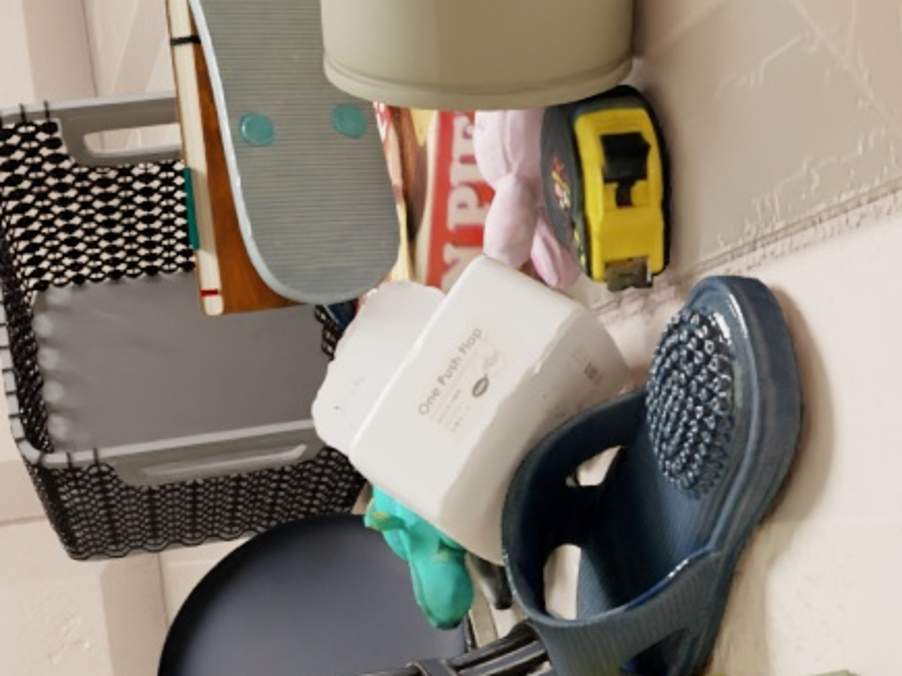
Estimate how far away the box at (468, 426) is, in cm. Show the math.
Edges: (542, 284), (386, 496)
Actual span ≈ 11.3 cm
Span in the image = √((542 − 386)² + (496 − 284)²) = 263 px
Focal length ≈ 1900 px
Depth = focal length × actual span ÷ span in the image = 1900 × 11.3 ÷ 263 = 81.6 cm
